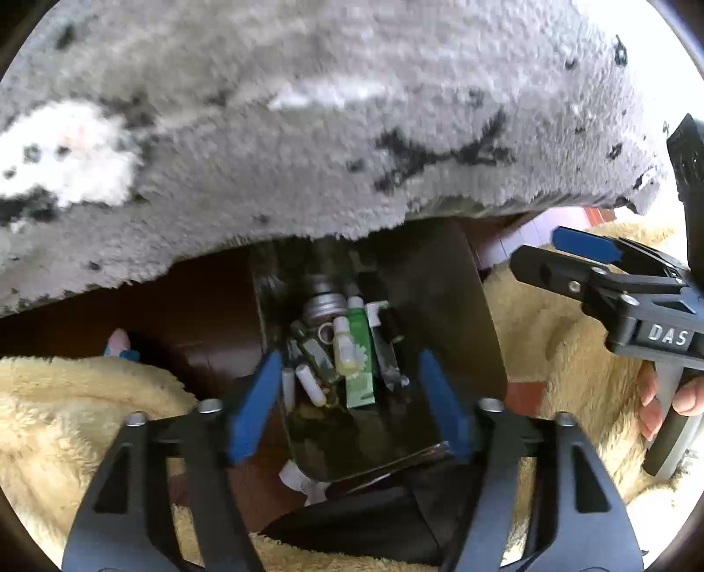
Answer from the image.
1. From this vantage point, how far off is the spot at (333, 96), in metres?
Looks like 0.078 m.
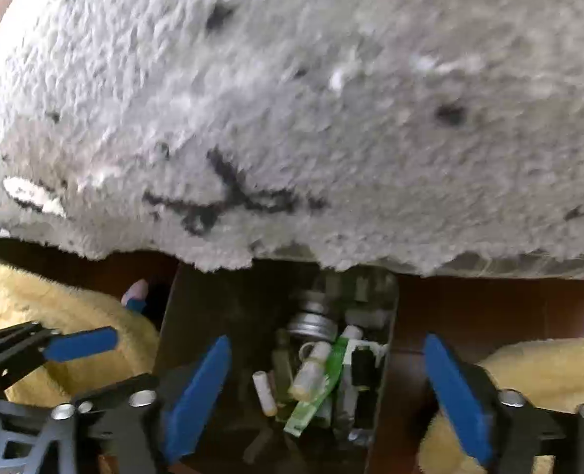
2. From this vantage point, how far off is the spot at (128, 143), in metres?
Looks like 0.112 m.
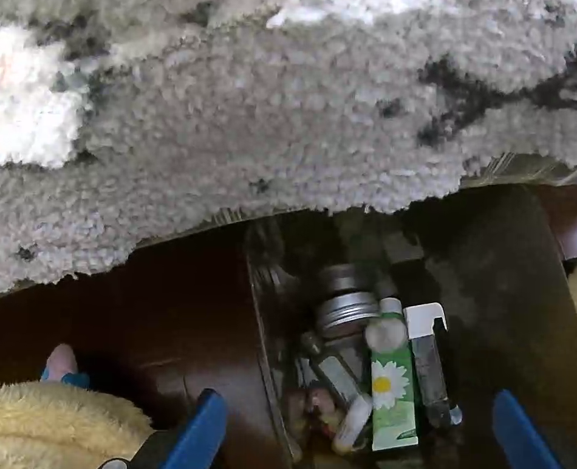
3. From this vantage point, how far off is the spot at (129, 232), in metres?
Looks like 0.139 m.
